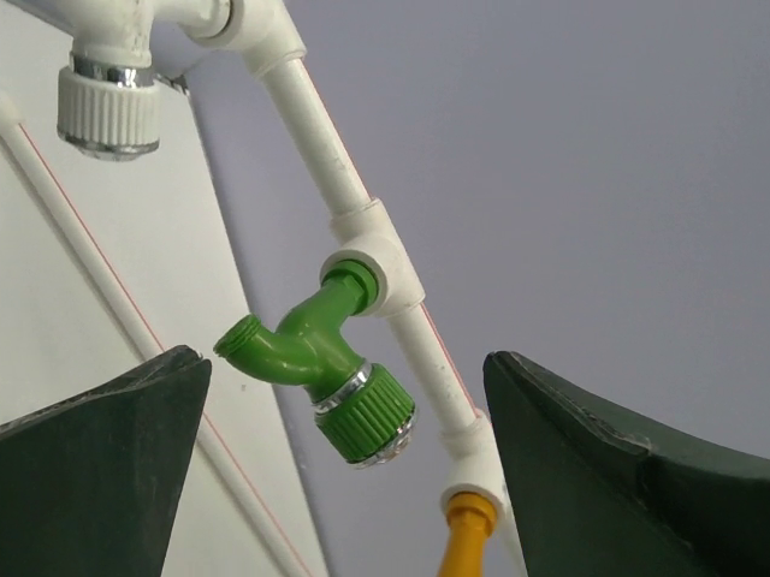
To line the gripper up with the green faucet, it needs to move 17 mm to the left.
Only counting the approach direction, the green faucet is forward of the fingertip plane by 25 mm.
